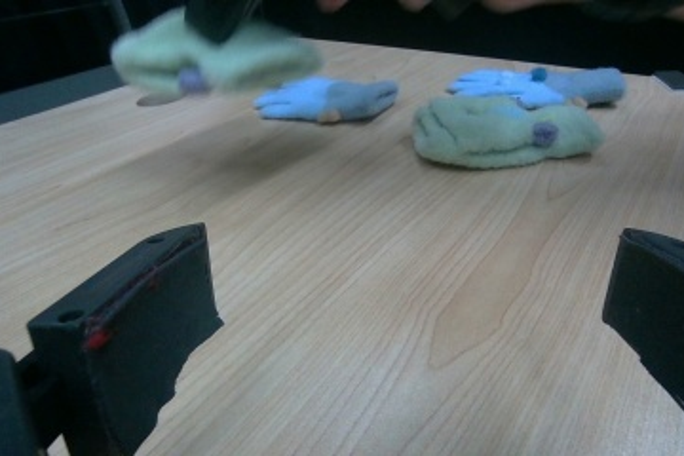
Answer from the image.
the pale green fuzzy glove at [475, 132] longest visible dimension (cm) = 11.7
